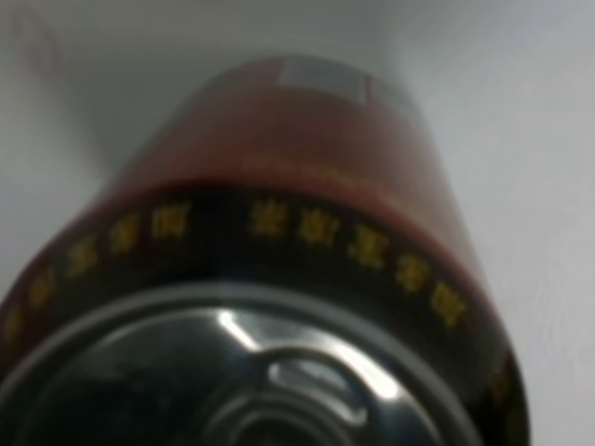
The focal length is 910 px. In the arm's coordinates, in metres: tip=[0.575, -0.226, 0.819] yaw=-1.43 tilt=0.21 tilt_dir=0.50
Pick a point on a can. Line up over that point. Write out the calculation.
Can: pixel (278, 202)
Where the gripper would land: (332, 270)
Error right in the picture ≈ -0.003 m
Error up in the picture ≈ 0.033 m
Picture right, in the arm's axes = (cos(yaw), sin(yaw)) = (cos(-1.43), sin(-1.43)) = (0.140, -0.990)
Picture up, in the arm's axes = (-sin(yaw), cos(yaw)) = (0.990, 0.140)
Move = error right × picture right + error up × picture up = -0.003 × (0.140, -0.990) + 0.033 × (0.990, 0.140) = (0.032, 0.008) m
New position = tip + move = (0.575, -0.226) + (0.032, 0.008) = (0.607, -0.218) m
Length of the move = √(0.032² + 0.008²) = 0.033 m
Already lined up (within 0.02 m)? 0.033 ≥ 0.02, so no
